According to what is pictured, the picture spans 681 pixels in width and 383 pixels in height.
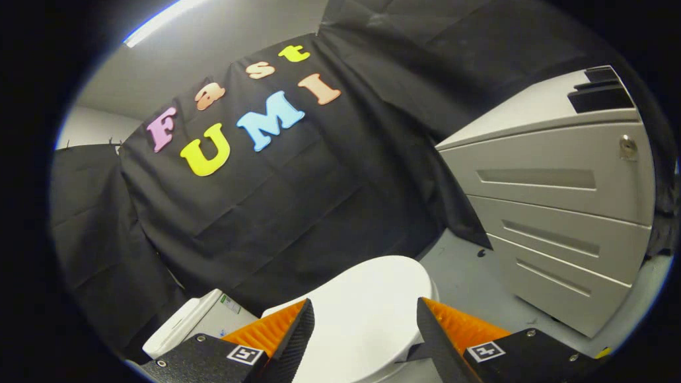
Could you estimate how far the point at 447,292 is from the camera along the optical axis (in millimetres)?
638

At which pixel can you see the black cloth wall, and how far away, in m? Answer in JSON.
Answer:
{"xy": [282, 203], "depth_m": 1.114}

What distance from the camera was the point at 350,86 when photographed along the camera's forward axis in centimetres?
123.2

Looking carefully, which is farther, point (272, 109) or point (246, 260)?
point (272, 109)

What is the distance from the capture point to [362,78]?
3.891ft

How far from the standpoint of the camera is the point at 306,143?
1.181m

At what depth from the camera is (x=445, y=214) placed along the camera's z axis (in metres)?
1.088

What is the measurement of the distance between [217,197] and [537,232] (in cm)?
132.8

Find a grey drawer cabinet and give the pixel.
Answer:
[559,210]

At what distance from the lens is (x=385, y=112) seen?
115.8 centimetres

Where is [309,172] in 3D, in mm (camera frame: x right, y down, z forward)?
(-167, -117, 1148)

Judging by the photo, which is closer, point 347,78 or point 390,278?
point 390,278

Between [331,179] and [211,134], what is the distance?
87.7 cm

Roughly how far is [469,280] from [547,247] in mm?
526

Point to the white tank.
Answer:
(193,326)

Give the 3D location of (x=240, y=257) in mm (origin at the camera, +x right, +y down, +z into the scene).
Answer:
(-554, 385, 1028)

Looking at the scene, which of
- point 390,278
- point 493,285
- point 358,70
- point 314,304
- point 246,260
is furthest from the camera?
point 358,70

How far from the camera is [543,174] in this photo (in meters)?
0.155

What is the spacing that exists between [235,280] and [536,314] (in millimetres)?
1304

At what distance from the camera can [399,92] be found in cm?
102.8
